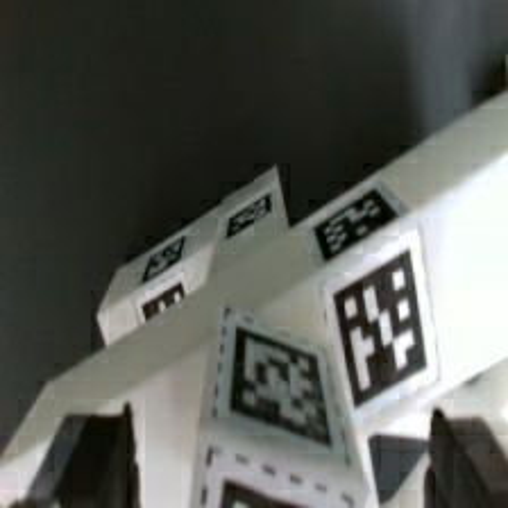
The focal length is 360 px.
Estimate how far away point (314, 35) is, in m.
0.17
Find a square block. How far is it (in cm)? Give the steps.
Position in the image: (377, 311)
Edges: (333, 336), (430, 315)
Size in the image = sqrt((430 - 333)^2 + (336 - 315)^2) = 99 px
True size ≈ 2.5 cm
Distance = focal length * true size / size in the image = 360 * 2.5 / 99 = 9.1 cm
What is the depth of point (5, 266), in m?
0.19
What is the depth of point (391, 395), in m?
0.09
